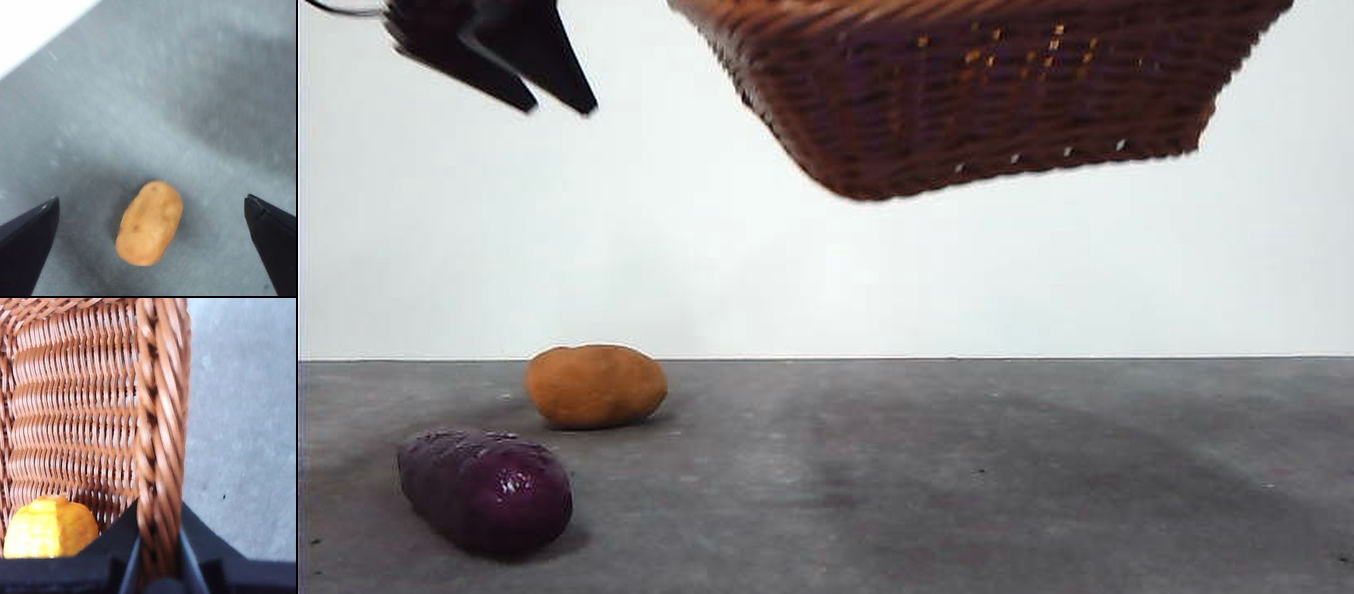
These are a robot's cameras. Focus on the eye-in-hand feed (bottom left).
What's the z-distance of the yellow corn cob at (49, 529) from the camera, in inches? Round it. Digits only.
6
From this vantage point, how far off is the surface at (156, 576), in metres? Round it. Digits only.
0.10
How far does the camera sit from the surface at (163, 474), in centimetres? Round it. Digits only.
9
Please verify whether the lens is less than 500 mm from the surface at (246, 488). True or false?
True
